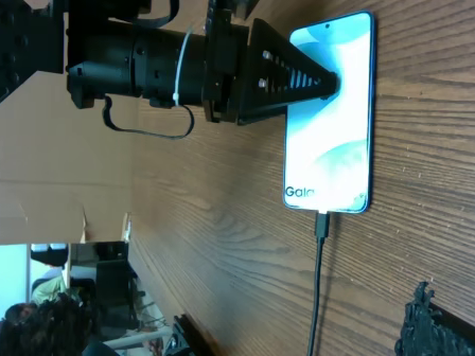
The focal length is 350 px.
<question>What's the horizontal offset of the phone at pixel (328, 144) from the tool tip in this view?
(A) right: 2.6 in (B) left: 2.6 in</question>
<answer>A</answer>
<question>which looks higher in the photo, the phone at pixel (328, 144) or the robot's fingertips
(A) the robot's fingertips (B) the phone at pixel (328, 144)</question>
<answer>B</answer>
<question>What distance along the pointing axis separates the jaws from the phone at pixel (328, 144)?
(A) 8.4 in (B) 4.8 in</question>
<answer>A</answer>
